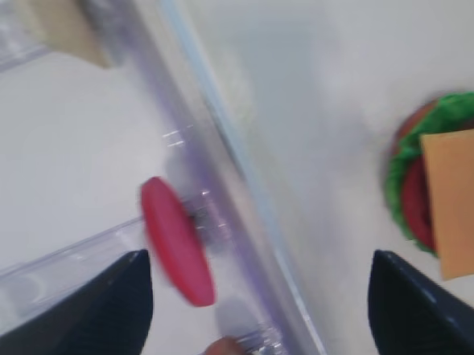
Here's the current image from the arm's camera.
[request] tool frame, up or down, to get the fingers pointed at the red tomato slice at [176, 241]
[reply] Down
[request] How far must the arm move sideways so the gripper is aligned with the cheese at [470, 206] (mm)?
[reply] Right by 119 mm
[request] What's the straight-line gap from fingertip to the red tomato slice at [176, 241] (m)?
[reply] Roughly 0.102 m
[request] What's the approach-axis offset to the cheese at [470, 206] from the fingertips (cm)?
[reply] Roughly 9.7 cm
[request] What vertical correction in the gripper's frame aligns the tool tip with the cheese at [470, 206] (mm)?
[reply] Down by 27 mm
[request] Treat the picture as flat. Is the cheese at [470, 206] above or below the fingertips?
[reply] Above
